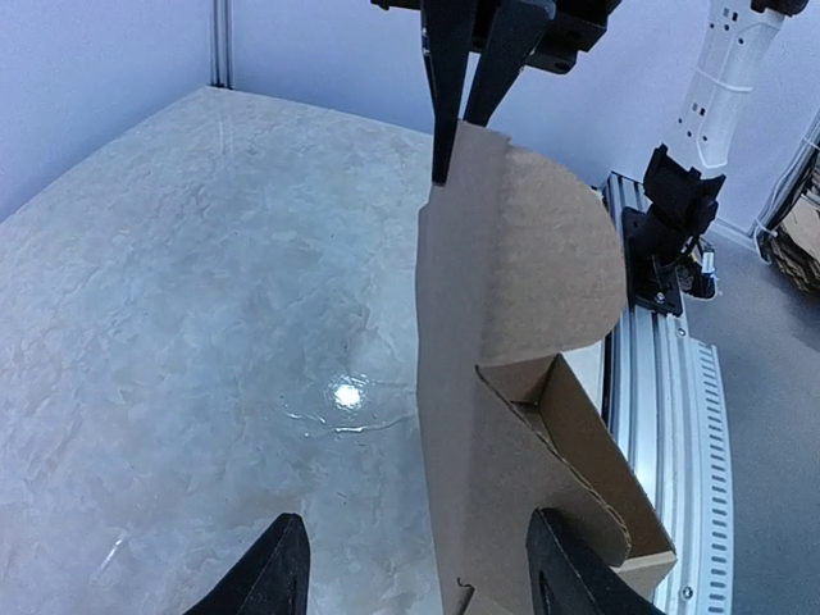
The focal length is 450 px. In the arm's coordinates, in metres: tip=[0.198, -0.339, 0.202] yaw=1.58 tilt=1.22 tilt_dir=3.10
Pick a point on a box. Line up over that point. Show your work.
Box: pixel (522, 281)
Spot straight below the gripper: (372, 610)
Offset right in the picture: about 0.017 m
Offset up in the picture: about 0.039 m
Picture right, in the arm's axes = (cos(yaw), sin(yaw)) = (cos(1.58), sin(1.58)) = (-0.009, 1.000)
Picture up, in the arm's axes = (-sin(yaw), cos(yaw)) = (-1.000, -0.009)
Move = offset right * picture right + offset up * picture up = 0.017 * (-0.009, 1.000) + 0.039 * (-1.000, -0.009) = (-0.039, 0.017) m
New position = tip + move = (0.198, -0.339) + (-0.039, 0.017) = (0.159, -0.322) m
Distance to move = sqrt((-0.039)^2 + 0.017^2) = 0.043 m
Lined up to begin with (within 0.02 m)? 0.043 >= 0.02, so no
